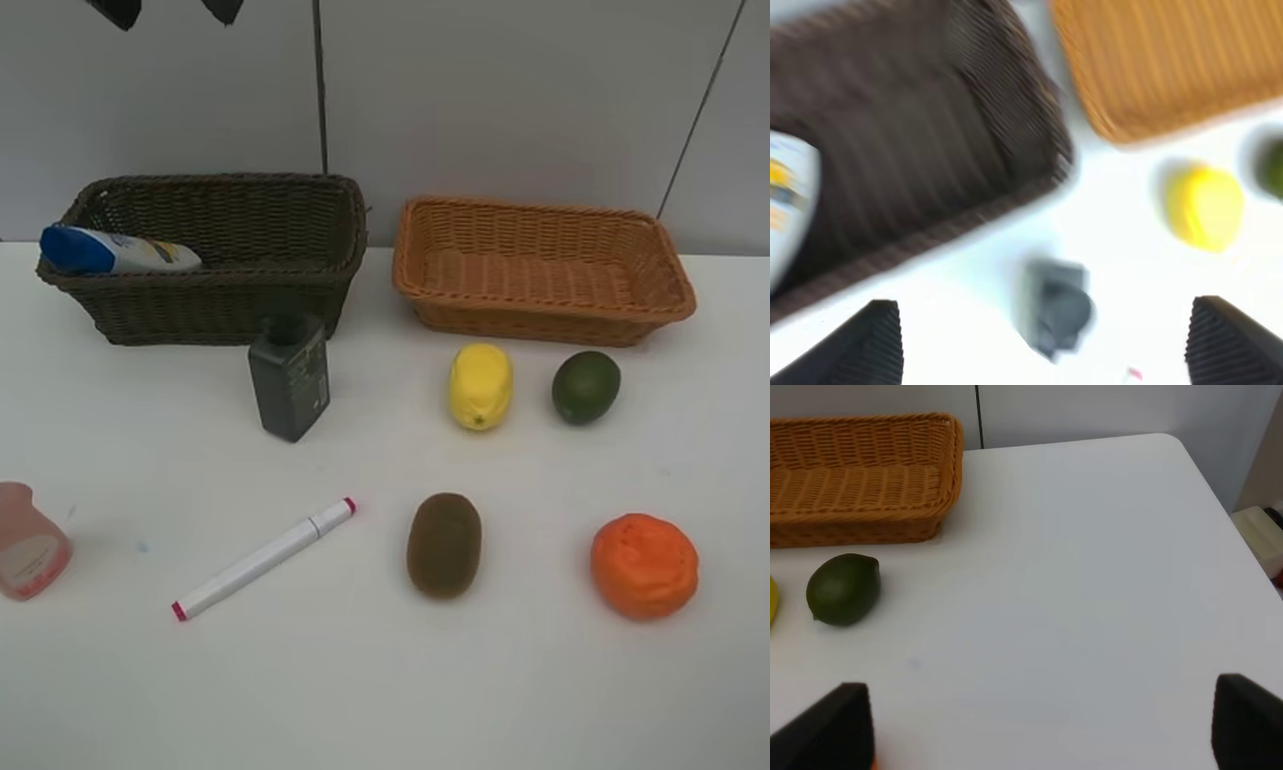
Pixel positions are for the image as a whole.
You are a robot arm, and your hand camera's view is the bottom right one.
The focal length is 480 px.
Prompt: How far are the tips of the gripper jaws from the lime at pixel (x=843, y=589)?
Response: about 36.6 cm

